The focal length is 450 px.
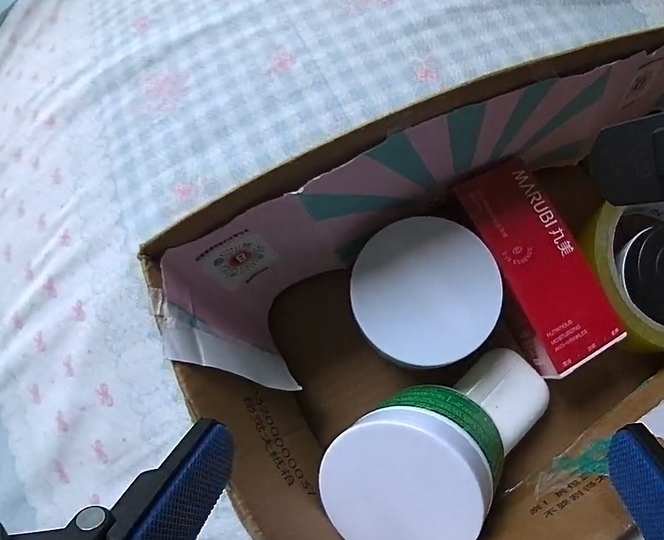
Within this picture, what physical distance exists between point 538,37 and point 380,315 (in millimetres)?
233

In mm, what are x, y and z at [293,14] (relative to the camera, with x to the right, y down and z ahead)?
(-38, -192, 299)

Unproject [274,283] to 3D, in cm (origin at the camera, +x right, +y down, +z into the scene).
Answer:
(-2.9, 0.6, 22.6)

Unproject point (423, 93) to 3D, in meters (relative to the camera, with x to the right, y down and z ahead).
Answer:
(0.054, -0.113, 0.264)

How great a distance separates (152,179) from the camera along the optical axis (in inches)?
11.22

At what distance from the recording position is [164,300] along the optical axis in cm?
15.6

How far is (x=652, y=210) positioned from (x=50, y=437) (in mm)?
406

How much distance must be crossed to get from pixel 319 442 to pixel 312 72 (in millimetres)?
229

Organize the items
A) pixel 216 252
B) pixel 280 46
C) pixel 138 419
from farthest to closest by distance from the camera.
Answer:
pixel 280 46
pixel 138 419
pixel 216 252

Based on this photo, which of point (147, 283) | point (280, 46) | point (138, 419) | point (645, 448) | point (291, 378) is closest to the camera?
point (645, 448)

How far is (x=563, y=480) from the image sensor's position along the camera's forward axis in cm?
15.7

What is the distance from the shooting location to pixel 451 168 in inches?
7.91

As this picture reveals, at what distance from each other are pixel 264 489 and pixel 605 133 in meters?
0.153

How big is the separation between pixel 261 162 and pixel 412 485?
0.670 ft

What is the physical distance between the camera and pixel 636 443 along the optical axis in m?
0.080

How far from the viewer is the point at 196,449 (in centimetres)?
10.1

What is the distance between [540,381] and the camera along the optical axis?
196mm

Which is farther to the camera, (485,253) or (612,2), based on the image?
(612,2)

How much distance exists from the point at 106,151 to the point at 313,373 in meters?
0.229

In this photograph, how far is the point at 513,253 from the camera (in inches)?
7.59

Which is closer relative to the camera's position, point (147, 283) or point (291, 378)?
point (147, 283)

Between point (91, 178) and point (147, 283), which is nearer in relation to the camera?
point (147, 283)

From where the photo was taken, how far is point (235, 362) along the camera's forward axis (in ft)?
0.578
